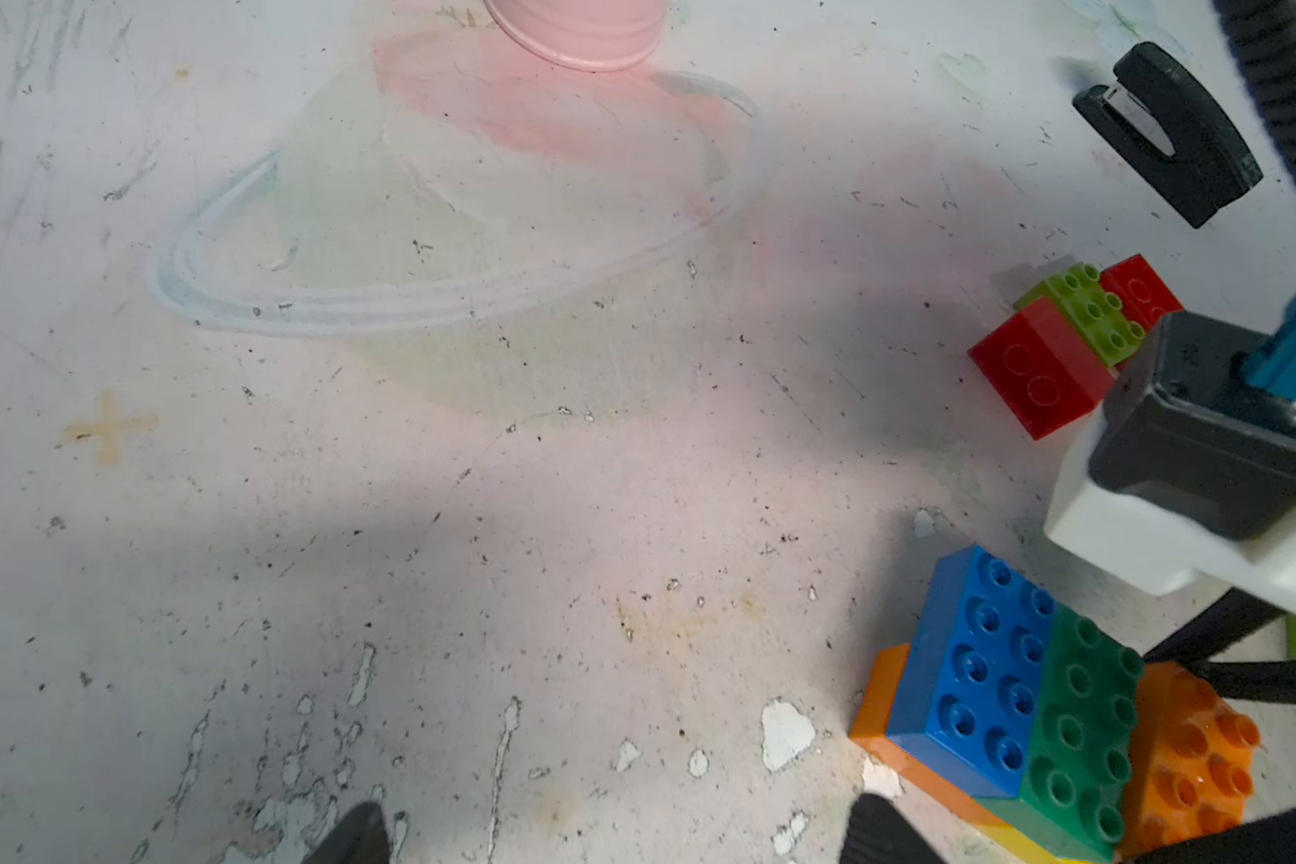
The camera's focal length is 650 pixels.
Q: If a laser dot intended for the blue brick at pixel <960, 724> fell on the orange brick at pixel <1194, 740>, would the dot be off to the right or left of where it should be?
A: Right.
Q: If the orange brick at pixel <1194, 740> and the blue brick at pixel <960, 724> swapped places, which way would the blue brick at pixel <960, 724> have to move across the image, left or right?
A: Right.
